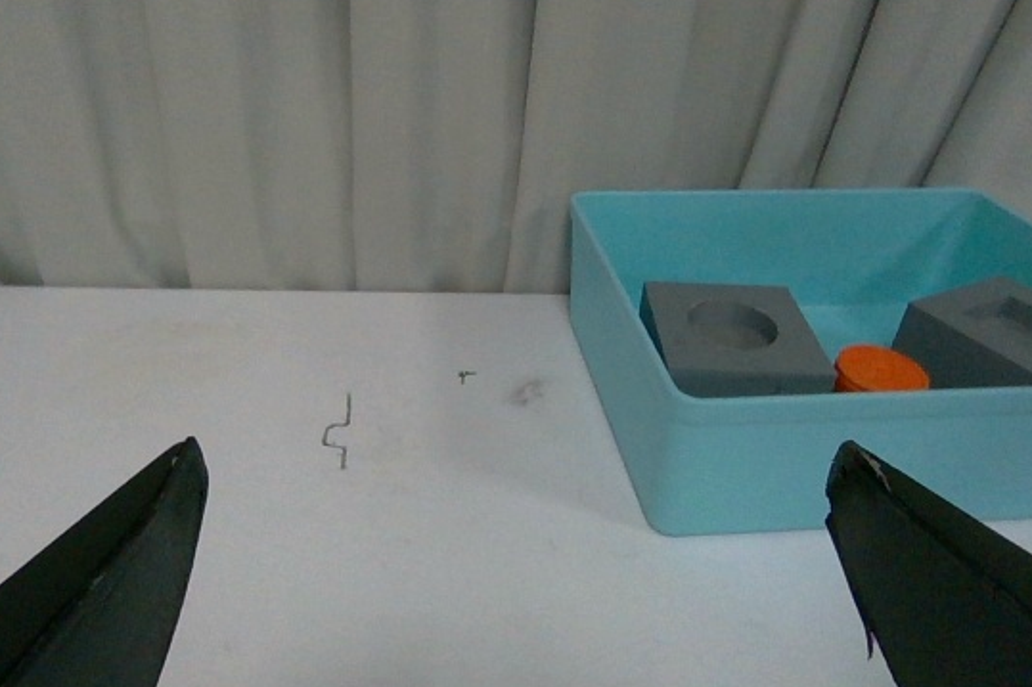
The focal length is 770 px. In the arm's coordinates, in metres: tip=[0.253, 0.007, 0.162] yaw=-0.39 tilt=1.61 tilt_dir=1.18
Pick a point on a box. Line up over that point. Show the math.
Box: pixel (715, 464)
Where the gripper would land: below the picture
Offset right in the picture: about 0.137 m
Offset up in the picture: about 0.210 m
Picture right, in the arm's axes = (cos(yaw), sin(yaw)) = (cos(-0.39), sin(-0.39)) = (0.925, -0.380)
Picture up, in the arm's axes = (-sin(yaw), cos(yaw)) = (0.380, 0.925)
Move = offset right * picture right + offset up * picture up = 0.137 * (0.925, -0.380) + 0.210 * (0.380, 0.925) = (0.207, 0.142) m
New position = tip + move = (0.253, 0.007) + (0.207, 0.142) = (0.460, 0.149) m
Distance to move = sqrt(0.207^2 + 0.142^2) = 0.251 m
Lined up before the move (within 0.02 m)? 0.251 >= 0.02, so no
